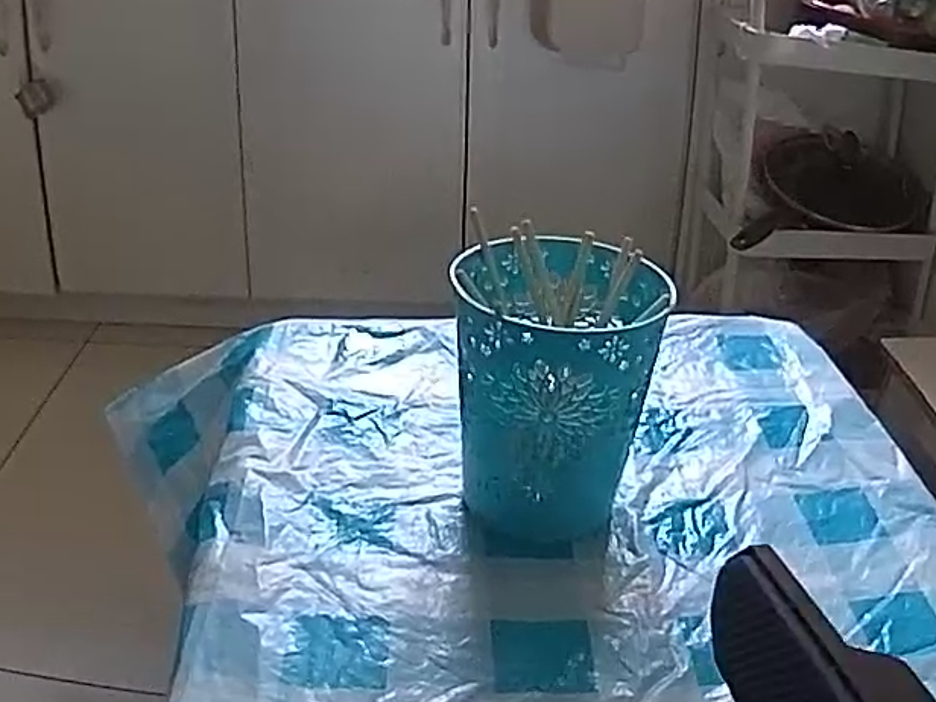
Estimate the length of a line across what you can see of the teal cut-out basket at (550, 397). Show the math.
True size ≈ 10.8 cm
Opposite edges: (458, 386), (643, 400)
Size in the image = √((643 − 458)² + (400 − 386)²) = 186 px
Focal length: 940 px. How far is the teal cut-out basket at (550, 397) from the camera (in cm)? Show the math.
Distance from the camera = focal length × true size ÷ size in the image = 940 × 10.8 ÷ 186 = 54.6 cm
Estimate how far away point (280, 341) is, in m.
0.78
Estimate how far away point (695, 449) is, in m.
0.64
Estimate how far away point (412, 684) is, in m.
0.45
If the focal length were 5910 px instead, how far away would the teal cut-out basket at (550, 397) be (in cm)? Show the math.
Distance from the camera = focal length × true size ÷ size in the image = 5910 × 10.8 ÷ 186 = 343.2 cm
